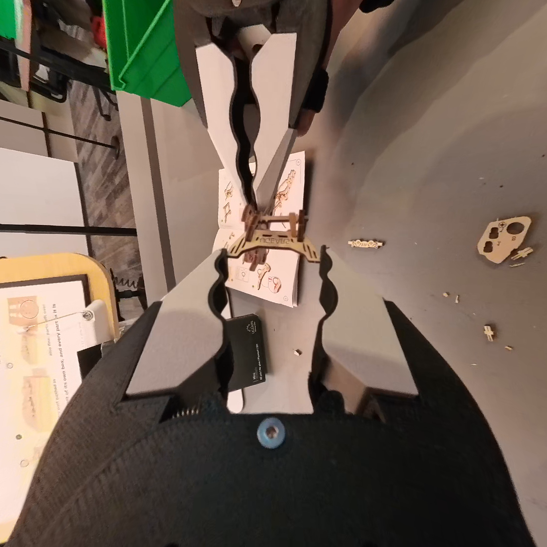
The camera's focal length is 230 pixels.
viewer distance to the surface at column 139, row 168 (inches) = 22.0
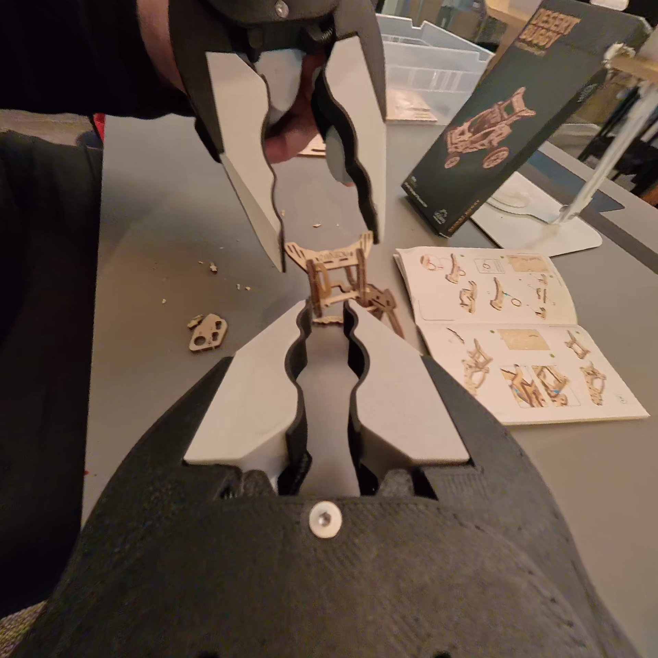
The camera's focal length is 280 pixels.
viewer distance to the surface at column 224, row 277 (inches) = 9.2
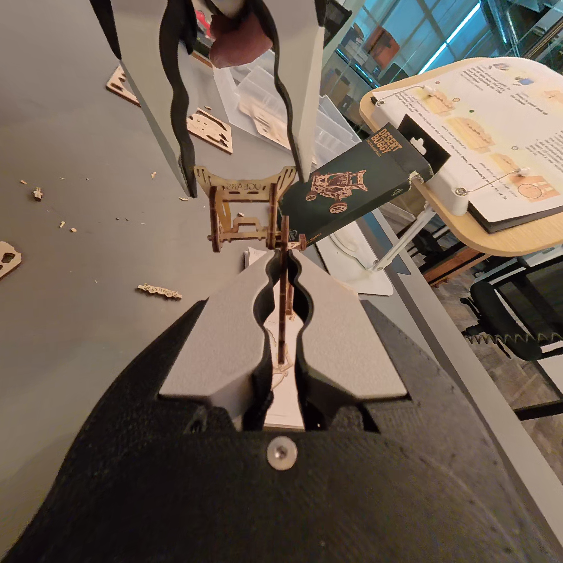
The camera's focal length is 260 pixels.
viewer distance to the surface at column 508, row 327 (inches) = 60.2
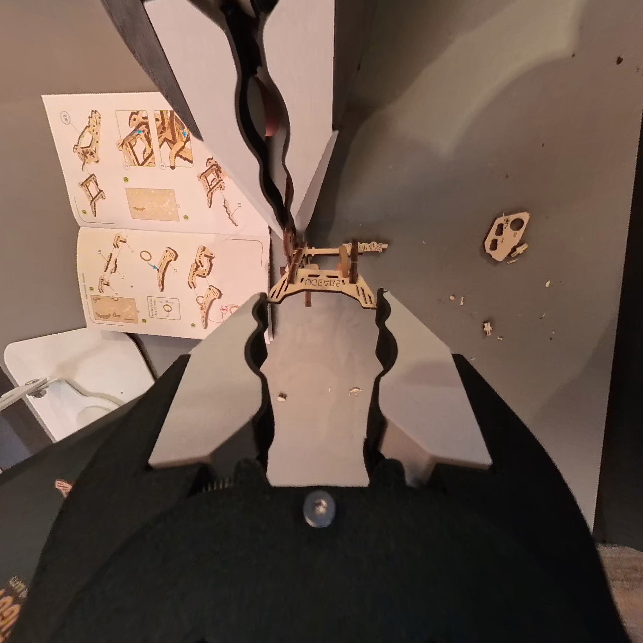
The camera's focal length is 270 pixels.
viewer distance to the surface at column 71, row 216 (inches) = 8.8
